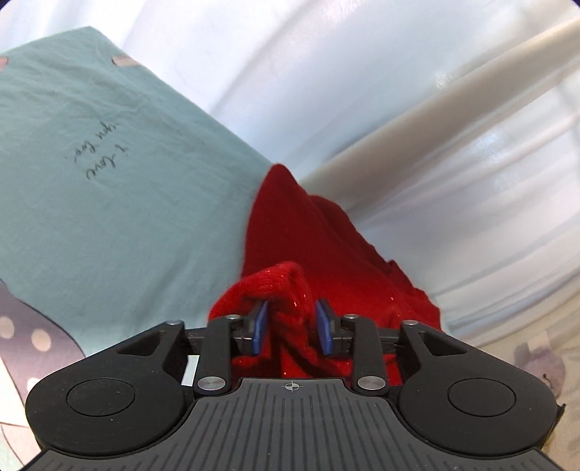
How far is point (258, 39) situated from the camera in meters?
0.293

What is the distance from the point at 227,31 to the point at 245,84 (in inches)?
3.53

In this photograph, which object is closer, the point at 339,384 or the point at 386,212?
the point at 339,384

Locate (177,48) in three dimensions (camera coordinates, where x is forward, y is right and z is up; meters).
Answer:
(0.306, -0.172, 0.292)

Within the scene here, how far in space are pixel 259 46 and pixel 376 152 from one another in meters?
0.236

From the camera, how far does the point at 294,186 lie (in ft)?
1.133

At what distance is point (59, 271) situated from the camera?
0.479ft

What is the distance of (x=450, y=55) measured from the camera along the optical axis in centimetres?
25.8

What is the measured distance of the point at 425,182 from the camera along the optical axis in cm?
43.2

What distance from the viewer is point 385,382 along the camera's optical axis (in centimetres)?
6.0

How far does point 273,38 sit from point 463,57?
0.268m

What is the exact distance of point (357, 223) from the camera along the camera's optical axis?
52.3 centimetres

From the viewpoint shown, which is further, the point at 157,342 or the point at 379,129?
the point at 379,129

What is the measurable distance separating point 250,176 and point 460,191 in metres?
0.381

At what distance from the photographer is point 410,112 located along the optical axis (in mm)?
332

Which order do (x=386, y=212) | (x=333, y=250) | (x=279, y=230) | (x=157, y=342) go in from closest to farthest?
(x=157, y=342), (x=279, y=230), (x=333, y=250), (x=386, y=212)

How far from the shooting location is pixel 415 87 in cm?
30.7

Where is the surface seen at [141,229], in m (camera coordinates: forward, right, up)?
(0.216, -0.134, 0.010)

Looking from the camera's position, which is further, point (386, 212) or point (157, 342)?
point (386, 212)

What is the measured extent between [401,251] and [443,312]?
303 millimetres

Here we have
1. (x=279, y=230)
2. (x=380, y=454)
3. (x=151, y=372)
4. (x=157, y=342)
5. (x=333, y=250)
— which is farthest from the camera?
(x=333, y=250)

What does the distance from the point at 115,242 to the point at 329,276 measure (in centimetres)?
23.2

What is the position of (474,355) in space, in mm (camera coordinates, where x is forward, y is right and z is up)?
(63, 56, -35)
